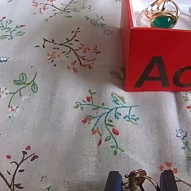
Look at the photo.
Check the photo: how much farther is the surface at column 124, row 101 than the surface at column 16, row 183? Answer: approx. 4.3 centimeters
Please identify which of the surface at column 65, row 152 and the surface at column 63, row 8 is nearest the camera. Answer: the surface at column 65, row 152
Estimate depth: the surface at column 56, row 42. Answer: approx. 20.9 centimeters
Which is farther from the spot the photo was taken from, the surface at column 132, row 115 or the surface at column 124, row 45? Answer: the surface at column 124, row 45
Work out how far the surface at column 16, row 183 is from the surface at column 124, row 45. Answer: approx. 13.1 centimeters
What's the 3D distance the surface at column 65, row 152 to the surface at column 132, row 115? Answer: approx. 5.4 centimeters
